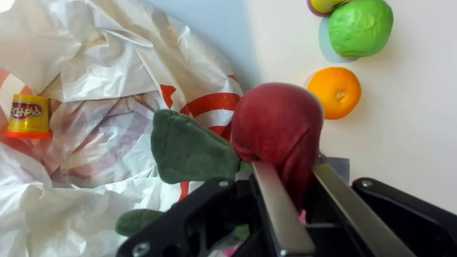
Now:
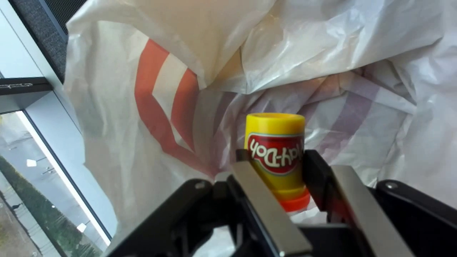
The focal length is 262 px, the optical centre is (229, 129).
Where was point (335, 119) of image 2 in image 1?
[128, 126]
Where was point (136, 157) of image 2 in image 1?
out of view
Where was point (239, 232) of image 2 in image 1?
on the gripper
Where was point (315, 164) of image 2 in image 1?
on the gripper
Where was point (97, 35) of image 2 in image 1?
out of view
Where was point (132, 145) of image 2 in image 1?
out of view
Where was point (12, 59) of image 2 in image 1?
out of view
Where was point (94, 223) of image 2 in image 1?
out of view
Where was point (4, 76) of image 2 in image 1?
out of view
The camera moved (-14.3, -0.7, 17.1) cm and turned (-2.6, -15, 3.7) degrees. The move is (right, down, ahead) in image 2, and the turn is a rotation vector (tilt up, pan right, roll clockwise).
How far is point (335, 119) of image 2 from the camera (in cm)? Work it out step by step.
Same point in image 1: (128, 126)
Lens distortion: small
With the camera's turn undone = (128, 126) rotated by (2.6, 15, -3.7) degrees = (201, 119)
Shift in x = 201 - 335 = -134 px
Pixels from centre = 201 - 229 = -28 px
Depth = (focal length * move right - pixels from centre * move ahead) / shift = (262 * (-14.3) - (-28) * 17.1) / (-134) = (-3746.6 - (-478.8)) / (-134) = -3267.8 / (-134) = 24.4 cm
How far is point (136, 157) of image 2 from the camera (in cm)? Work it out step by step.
Same point in image 1: out of view, so can't triangulate
Estimated depth ~ 20.6 cm
